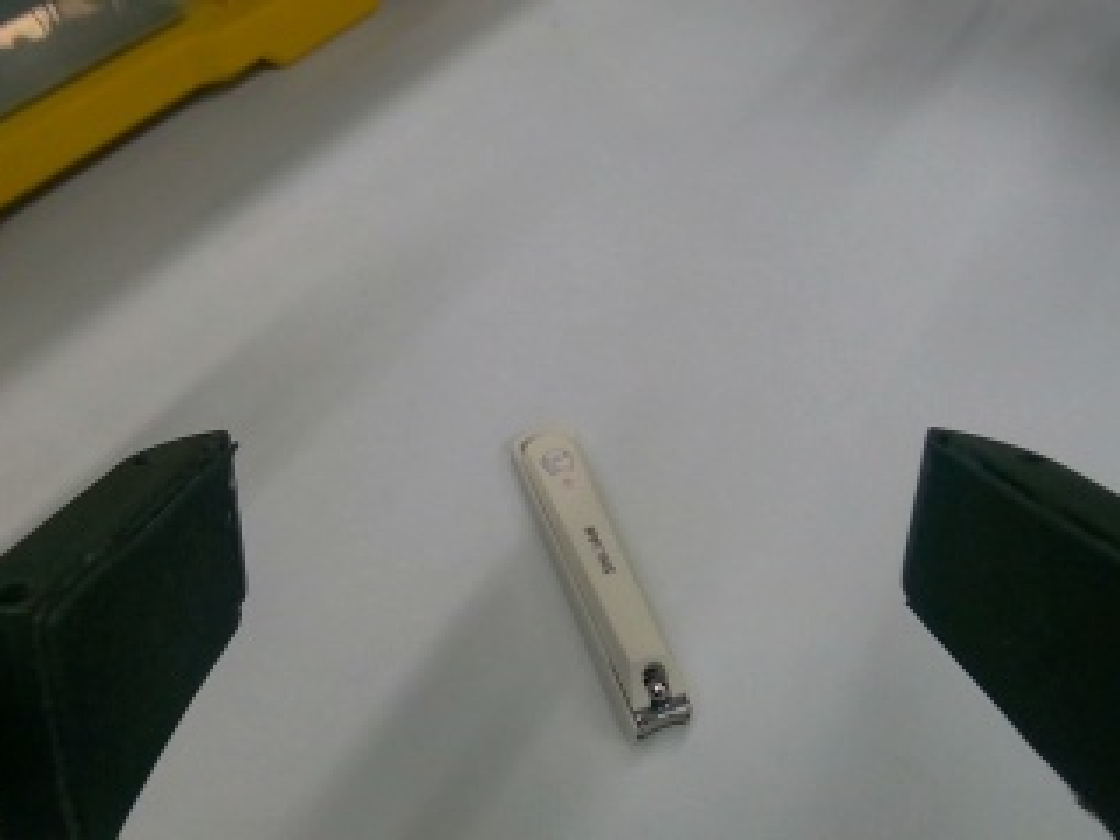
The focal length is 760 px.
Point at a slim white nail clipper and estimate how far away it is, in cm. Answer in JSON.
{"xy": [645, 687], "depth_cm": 14.3}
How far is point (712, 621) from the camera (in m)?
0.161
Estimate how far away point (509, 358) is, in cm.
20.1
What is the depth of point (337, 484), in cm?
18.0
